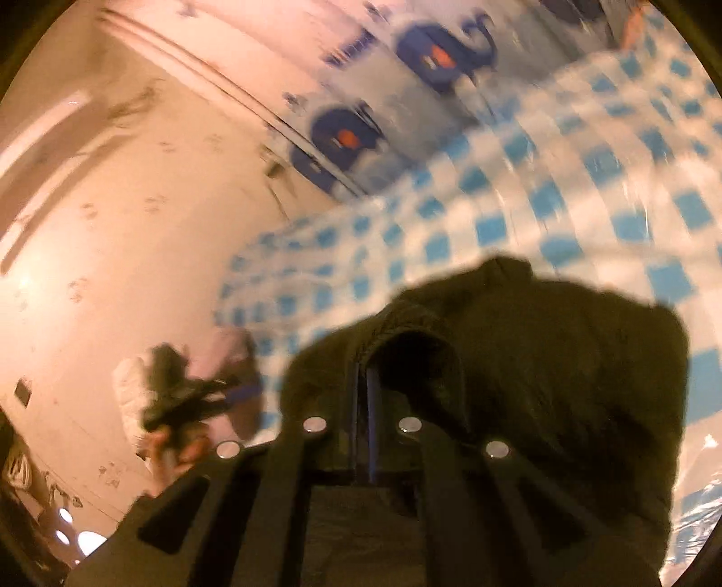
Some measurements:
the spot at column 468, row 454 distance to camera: 2.7 inches.
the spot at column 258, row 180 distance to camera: 47.3 inches.
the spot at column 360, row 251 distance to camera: 27.4 inches.
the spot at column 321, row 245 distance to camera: 30.7 inches.
